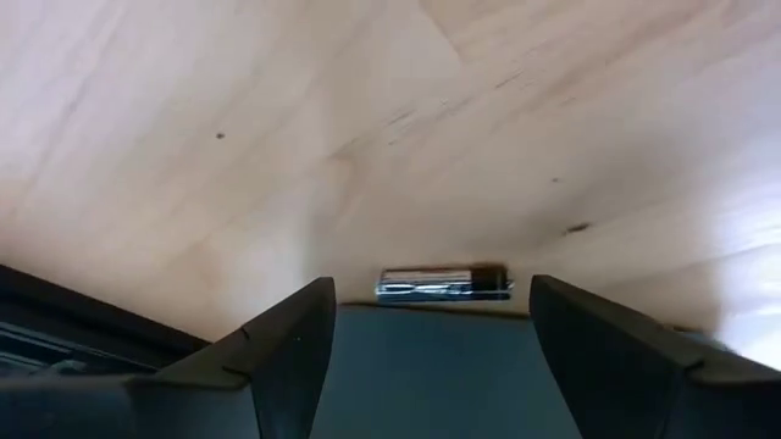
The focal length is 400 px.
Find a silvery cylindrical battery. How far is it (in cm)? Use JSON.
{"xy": [481, 282], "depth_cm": 12.7}
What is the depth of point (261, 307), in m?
0.169
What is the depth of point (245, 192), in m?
0.109
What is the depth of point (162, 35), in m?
0.075
